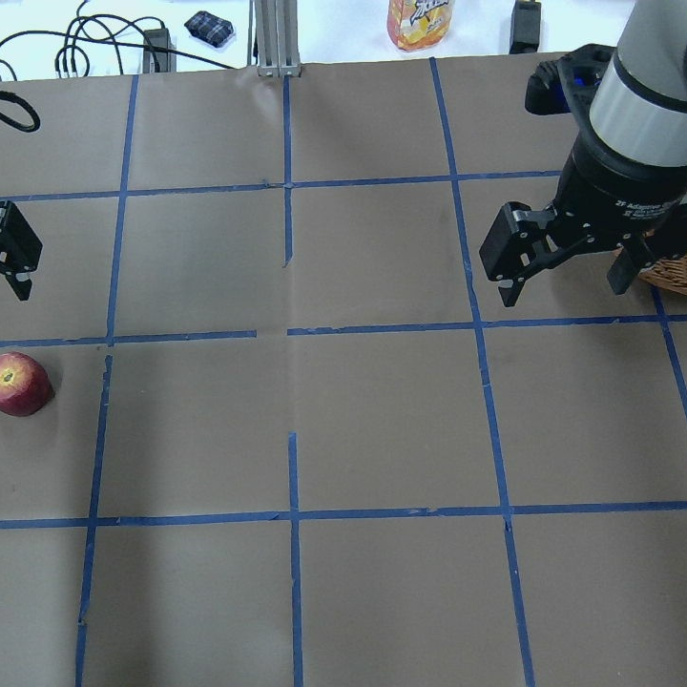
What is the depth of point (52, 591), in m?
0.766
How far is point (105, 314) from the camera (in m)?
0.910
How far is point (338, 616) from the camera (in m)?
0.737
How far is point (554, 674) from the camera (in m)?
0.705
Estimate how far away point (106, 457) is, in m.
0.830
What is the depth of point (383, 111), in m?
1.033
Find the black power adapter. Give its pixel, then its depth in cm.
(524, 23), 115.8 cm
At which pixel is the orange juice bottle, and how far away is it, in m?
(410, 23), 1.143 m
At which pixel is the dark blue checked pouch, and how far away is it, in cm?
(213, 30), 120.8 cm
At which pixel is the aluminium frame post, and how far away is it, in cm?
(275, 21), 97.5 cm
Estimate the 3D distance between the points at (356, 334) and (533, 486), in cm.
28.2
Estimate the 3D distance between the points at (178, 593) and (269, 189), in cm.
56.7
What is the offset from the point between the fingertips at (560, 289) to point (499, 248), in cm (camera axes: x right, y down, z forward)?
-7.5, -2.4, -7.2
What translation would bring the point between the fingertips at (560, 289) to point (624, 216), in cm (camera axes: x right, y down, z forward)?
-1.6, -3.6, -13.1
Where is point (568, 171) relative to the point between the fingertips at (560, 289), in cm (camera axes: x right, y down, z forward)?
-4.3, -6.9, -11.3
